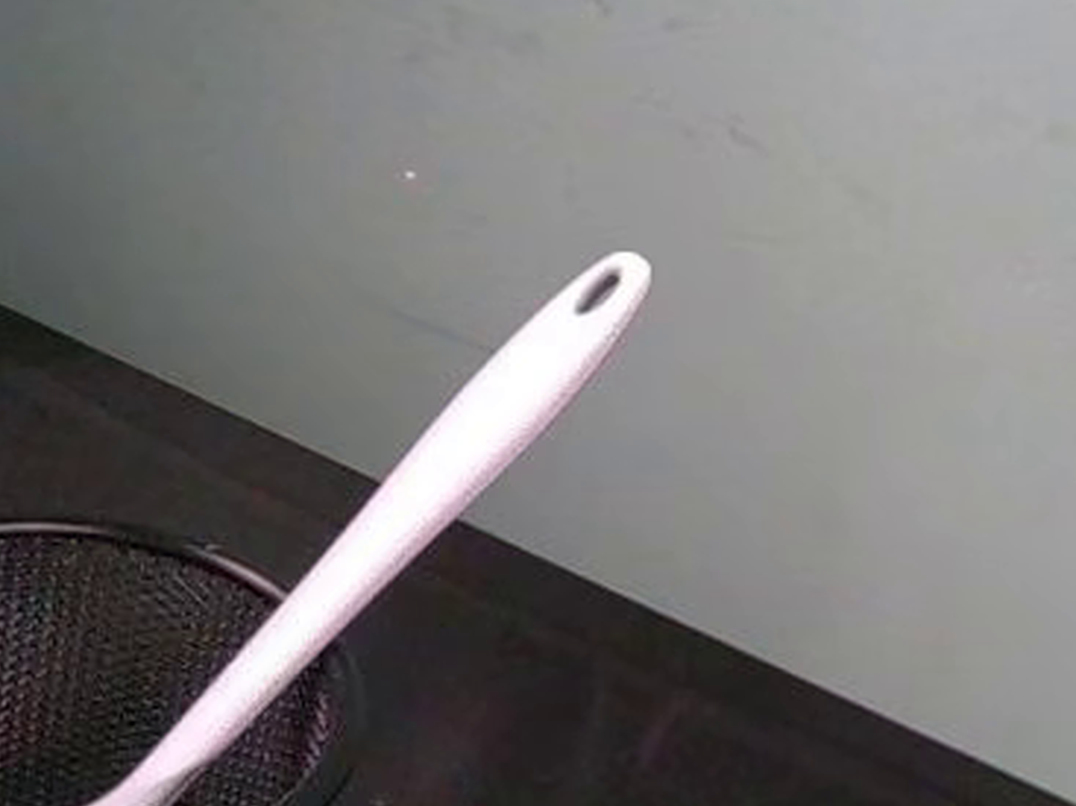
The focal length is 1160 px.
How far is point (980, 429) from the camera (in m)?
0.68
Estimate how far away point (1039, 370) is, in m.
0.66
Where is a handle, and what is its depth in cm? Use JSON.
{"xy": [552, 356], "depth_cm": 19.9}
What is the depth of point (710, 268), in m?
0.70
